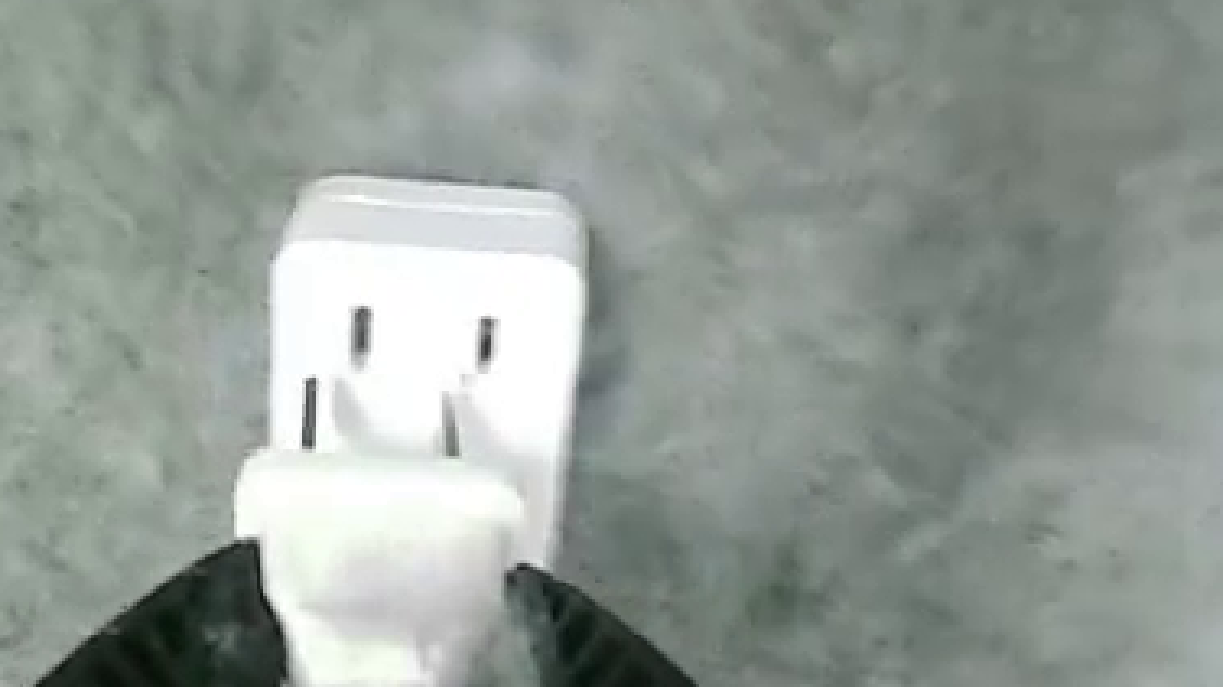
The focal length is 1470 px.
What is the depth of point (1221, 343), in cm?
17.1
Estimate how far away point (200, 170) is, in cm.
16.1
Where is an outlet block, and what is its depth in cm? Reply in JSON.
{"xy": [430, 281], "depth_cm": 13.8}
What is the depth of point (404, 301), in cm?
13.8
